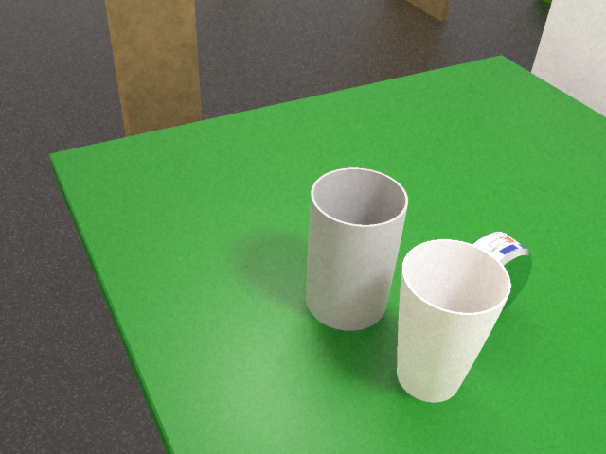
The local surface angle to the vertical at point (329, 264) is 1 degree.
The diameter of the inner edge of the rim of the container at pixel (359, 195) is 7.6 centimeters.
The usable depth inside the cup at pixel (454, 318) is 11.6 centimeters.
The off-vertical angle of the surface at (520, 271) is 0 degrees.
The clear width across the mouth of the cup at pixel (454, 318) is 7.5 centimeters.
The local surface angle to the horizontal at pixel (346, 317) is 88 degrees.
